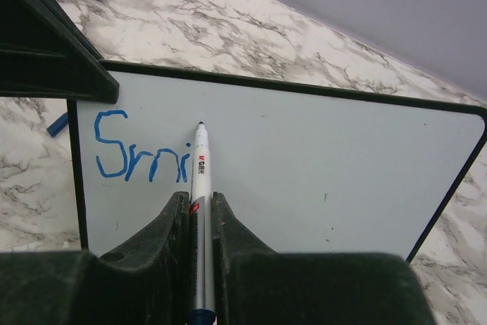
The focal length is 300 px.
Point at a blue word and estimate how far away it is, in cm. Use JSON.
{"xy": [130, 162], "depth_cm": 21.0}
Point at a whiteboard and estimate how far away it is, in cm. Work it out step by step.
Position in the image: (339, 164)
Edges: (73, 158), (469, 164)
Span in the image = sqrt((469 - 73)**2 + (164 - 158)**2) = 396 px
True span ~ 29.8 cm
Distance = focal length * true span / span in the image = 300 * 29.8 / 396 = 22.6 cm
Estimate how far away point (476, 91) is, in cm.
54.3
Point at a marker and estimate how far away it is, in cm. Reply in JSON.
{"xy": [199, 214], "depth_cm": 11.2}
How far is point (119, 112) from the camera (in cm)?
19.2
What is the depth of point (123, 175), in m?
0.215
